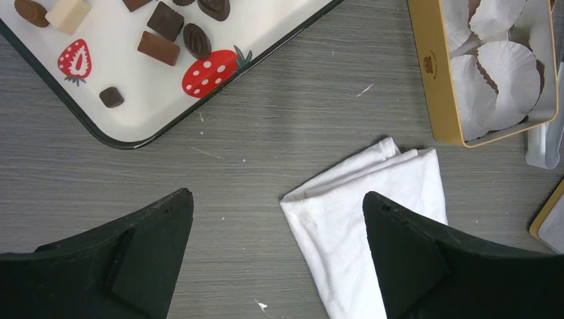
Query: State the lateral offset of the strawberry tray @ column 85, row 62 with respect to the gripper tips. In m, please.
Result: Left: 0.197 metres
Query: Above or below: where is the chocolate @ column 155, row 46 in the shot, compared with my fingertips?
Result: Above
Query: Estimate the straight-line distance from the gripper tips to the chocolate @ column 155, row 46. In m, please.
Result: 0.220 metres
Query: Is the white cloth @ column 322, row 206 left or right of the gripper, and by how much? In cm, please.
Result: Right: 4.7 centimetres
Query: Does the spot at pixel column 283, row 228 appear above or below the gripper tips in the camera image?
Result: Below
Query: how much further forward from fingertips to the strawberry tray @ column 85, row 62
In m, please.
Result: 0.180 metres
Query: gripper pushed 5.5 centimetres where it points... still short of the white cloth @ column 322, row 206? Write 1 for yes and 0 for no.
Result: 1
